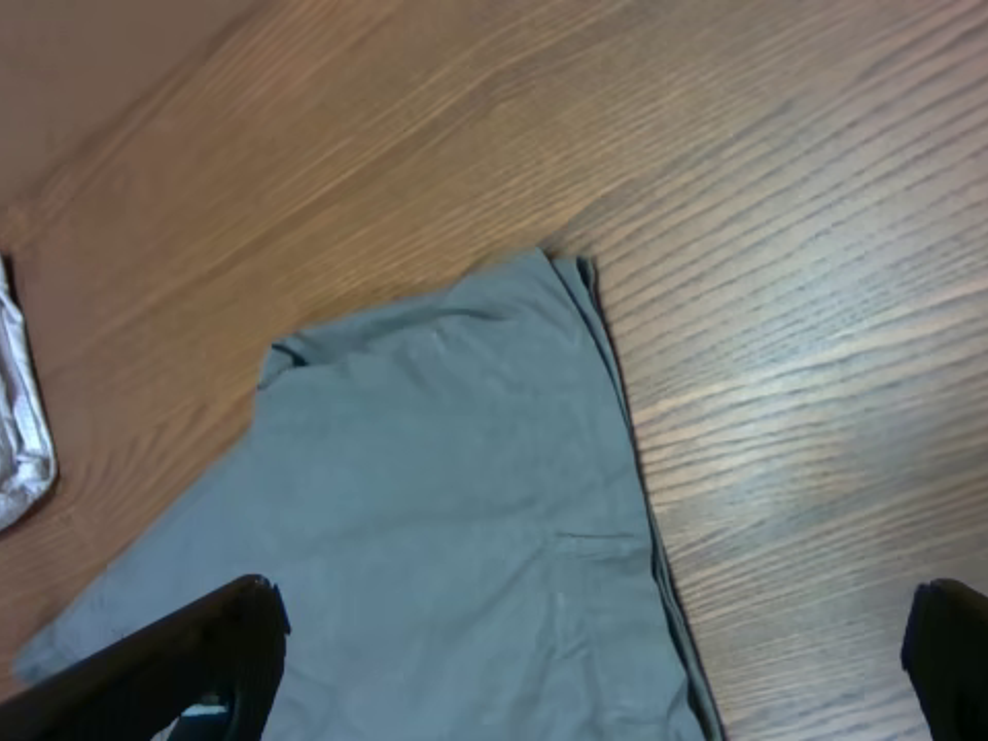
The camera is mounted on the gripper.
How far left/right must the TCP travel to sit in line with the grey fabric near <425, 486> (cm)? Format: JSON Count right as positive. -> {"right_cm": -10.8}
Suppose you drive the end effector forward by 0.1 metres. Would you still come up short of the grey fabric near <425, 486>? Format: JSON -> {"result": true}
